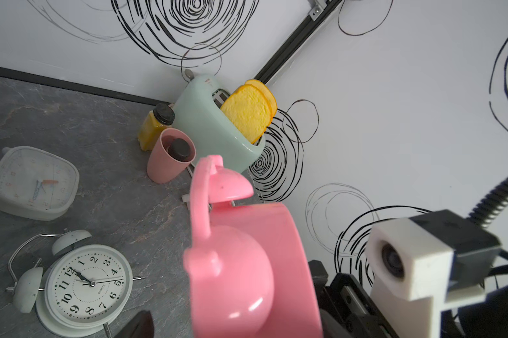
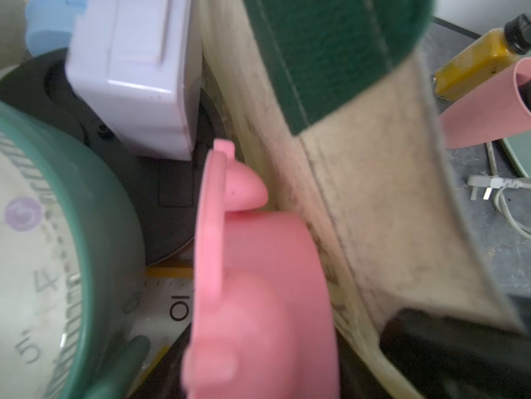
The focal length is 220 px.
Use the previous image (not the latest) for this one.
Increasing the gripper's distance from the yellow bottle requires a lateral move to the right.
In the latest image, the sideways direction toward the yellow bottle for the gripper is right.
